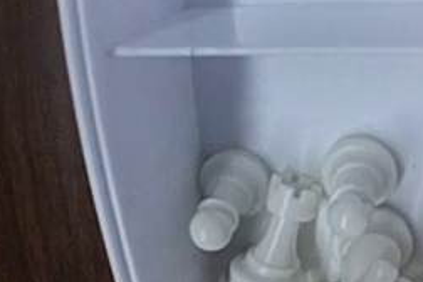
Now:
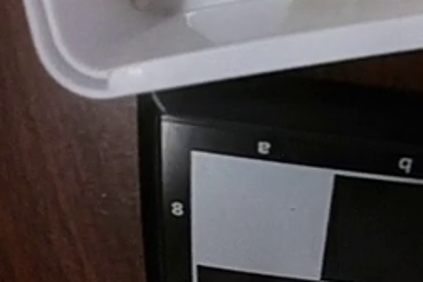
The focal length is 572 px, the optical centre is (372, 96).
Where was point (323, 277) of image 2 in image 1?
out of view
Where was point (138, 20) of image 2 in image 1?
out of view
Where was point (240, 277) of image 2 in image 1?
out of view
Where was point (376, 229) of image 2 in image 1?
out of view
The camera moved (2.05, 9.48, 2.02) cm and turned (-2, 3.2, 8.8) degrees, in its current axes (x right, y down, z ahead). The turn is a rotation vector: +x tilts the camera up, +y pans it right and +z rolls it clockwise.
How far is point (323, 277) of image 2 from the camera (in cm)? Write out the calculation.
Match in image 1: out of view, so can't triangulate
Depth ≈ 13.7 cm
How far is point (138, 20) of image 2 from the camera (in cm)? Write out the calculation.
Match in image 1: out of view, so can't triangulate
Depth ≈ 11.4 cm
